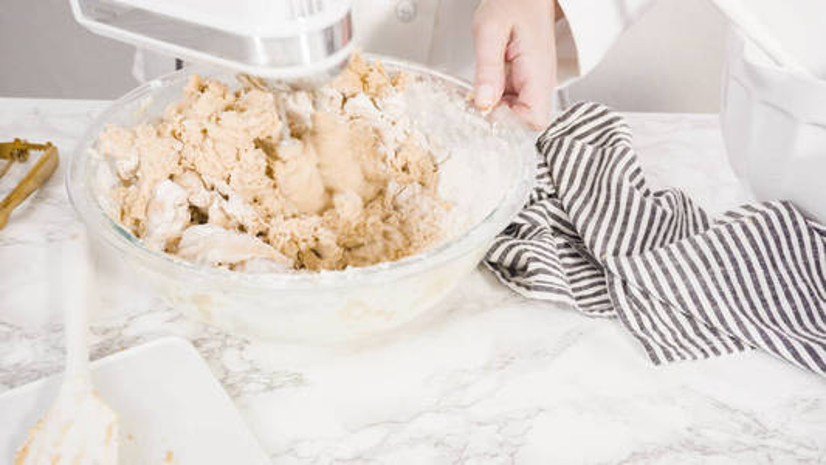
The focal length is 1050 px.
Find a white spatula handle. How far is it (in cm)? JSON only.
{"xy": [76, 303], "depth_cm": 64.8}
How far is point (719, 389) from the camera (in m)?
0.65
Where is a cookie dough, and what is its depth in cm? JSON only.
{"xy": [281, 174], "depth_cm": 70.2}
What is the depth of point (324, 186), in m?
0.73
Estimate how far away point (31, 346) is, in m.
0.66
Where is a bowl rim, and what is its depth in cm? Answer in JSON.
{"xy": [289, 281], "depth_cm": 58.4}
